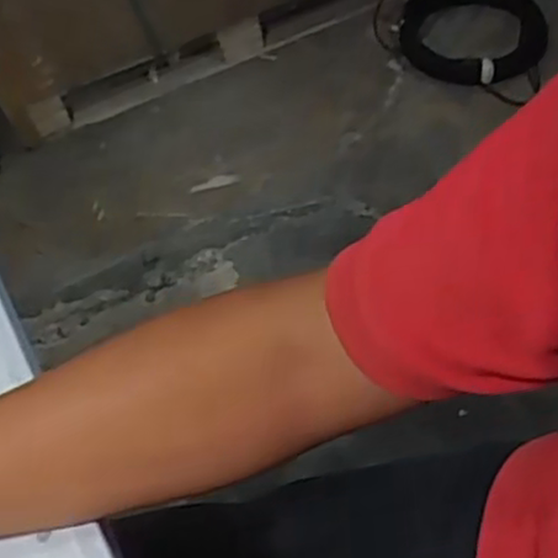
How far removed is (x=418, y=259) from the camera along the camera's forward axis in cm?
38.7

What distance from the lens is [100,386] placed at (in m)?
0.430

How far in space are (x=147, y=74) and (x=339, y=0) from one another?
1.447 ft

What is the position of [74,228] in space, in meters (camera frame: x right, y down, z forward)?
(-0.379, -0.094, 1.573)

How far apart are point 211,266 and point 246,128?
35.6 cm

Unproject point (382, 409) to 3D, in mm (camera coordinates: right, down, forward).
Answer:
(56, 70, 452)

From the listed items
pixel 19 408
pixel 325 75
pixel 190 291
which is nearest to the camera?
pixel 19 408

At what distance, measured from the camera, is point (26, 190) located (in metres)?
1.622

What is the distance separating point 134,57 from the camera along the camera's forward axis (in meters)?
1.674

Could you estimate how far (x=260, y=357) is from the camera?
0.441 meters

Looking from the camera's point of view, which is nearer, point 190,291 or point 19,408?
point 19,408

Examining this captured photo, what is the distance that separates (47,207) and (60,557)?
1.244m

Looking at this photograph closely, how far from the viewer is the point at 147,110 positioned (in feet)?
5.566

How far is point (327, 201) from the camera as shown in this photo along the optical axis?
58.40 inches

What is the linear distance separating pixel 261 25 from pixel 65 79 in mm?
416

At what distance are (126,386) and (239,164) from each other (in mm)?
1222

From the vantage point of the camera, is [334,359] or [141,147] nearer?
[334,359]

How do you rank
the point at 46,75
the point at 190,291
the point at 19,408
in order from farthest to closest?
the point at 46,75
the point at 190,291
the point at 19,408

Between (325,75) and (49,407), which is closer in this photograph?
(49,407)

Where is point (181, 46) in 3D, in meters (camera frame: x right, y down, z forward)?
(-0.197, -0.473, 1.707)

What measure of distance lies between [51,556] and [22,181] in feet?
4.244

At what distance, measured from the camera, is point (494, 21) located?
1.712m

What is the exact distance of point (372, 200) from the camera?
4.894ft
